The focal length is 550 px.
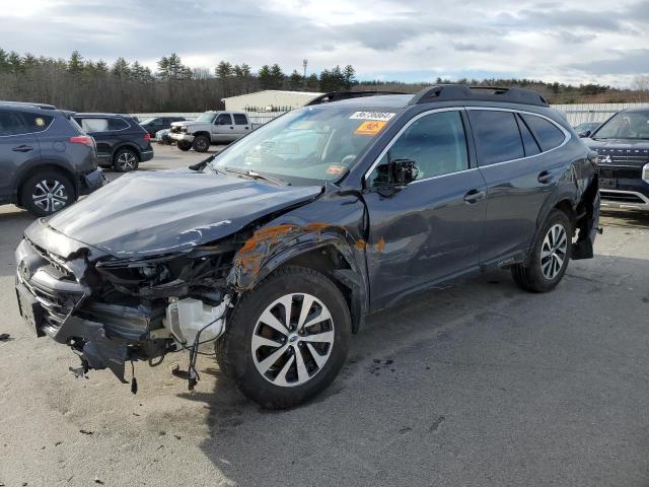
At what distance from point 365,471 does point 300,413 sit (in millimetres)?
627

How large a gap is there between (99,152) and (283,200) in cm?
1438

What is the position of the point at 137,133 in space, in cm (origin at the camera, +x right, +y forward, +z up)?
(-564, 1666, 332)

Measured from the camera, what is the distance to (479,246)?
441 centimetres

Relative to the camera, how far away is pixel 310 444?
2.92 m

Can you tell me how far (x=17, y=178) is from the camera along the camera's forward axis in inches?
334

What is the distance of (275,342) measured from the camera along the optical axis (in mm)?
3115

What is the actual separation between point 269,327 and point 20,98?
8089 centimetres

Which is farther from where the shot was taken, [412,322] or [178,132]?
[178,132]

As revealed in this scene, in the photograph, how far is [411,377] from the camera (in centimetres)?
368

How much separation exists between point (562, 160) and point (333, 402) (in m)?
3.37

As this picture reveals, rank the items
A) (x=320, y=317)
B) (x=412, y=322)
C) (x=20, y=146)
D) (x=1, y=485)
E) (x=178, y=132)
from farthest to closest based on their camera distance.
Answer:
(x=178, y=132), (x=20, y=146), (x=412, y=322), (x=320, y=317), (x=1, y=485)

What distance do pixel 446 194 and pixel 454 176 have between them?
0.21 meters

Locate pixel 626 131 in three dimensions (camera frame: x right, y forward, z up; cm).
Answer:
(526, 964, 195)

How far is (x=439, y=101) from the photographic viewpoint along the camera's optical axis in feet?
13.8

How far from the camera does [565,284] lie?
18.9ft

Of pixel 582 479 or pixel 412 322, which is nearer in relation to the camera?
pixel 582 479

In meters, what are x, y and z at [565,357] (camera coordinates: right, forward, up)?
(1.75, 4.02, -0.83)

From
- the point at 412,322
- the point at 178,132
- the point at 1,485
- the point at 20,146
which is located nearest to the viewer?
the point at 1,485

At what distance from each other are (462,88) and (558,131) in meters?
1.49

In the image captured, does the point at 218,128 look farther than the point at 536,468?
Yes

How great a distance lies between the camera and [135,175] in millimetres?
4102

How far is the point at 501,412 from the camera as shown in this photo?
325 cm
